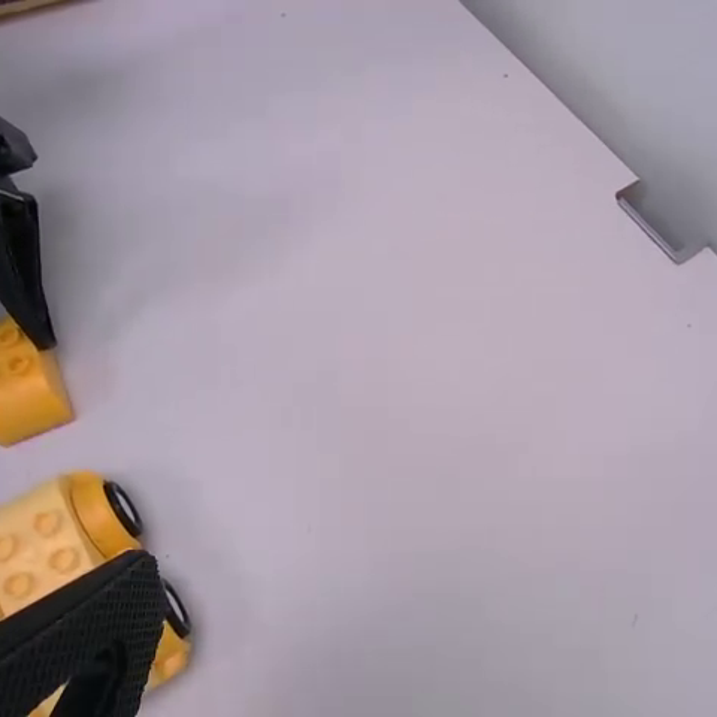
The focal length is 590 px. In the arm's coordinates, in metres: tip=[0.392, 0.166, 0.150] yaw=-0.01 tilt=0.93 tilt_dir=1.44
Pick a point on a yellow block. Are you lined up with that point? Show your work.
Yellow block: pixel (12, 380)
Where the gripper would land if lowered straight down: (376, 632)
Offset right in the image ≈ -0.170 m
Offset up in the image ≈ 0.101 m
Image right, in the arm's axes = (cos(yaw), sin(yaw)) = (cos(-0.01), sin(-0.01)) = (1.000, -0.010)
Image up, in the arm's axes = (-sin(yaw), cos(yaw)) = (0.010, 1.000)
Move = offset right × image right + offset up × image up = -0.170 × (1.000, -0.010) + 0.101 × (0.010, 1.000) = (-0.169, 0.103) m
Target = tip + move = (0.392, 0.166) + (-0.169, 0.103) = (0.223, 0.269) m
Length of the move = √((-0.169)² + 0.103²) = 0.198 m
Lined up (within 0.02 m)? 0.198 ≥ 0.02, so no
